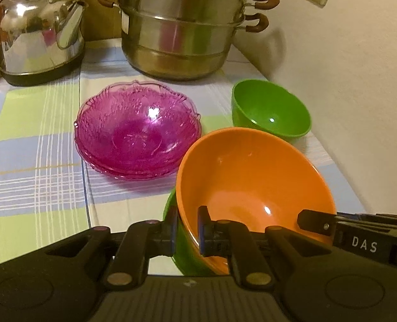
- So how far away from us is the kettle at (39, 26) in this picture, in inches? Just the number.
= 13.0
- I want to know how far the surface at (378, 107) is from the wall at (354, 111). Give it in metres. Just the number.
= 0.057
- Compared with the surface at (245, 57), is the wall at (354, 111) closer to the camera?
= Yep
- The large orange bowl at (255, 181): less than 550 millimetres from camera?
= Yep
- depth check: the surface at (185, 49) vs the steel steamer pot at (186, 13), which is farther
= surface at (185, 49)
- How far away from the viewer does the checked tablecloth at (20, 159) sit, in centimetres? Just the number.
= 29.9
